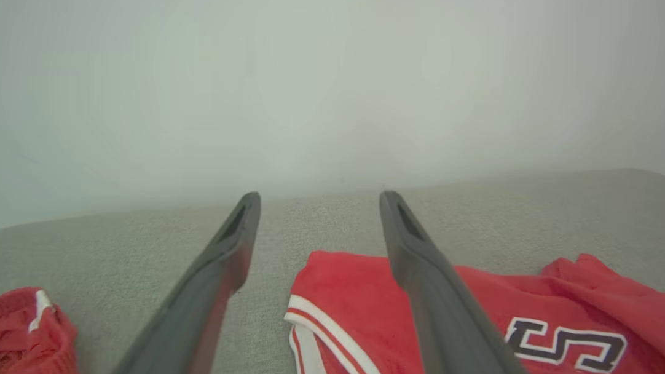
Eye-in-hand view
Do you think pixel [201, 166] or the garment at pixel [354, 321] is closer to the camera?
The garment at pixel [354, 321].
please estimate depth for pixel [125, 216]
329 millimetres.
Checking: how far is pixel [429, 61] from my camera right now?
464 millimetres.
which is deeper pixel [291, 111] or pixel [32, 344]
Pixel [291, 111].
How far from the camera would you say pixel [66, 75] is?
347 millimetres.
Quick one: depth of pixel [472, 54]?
476 millimetres.
